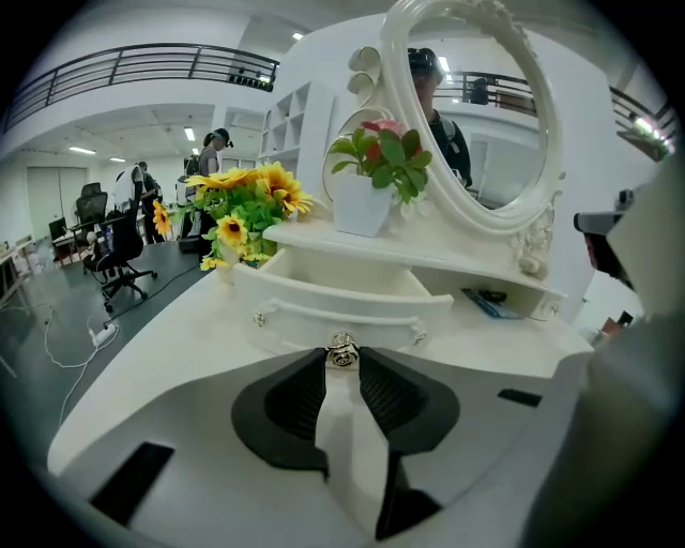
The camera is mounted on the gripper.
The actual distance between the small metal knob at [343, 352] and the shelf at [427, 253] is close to 15.8cm.
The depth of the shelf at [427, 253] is 19.0cm.
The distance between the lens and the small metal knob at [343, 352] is 10.7cm.
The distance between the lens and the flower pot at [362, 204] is 17.8cm.
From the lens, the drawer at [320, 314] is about 10.6cm away.
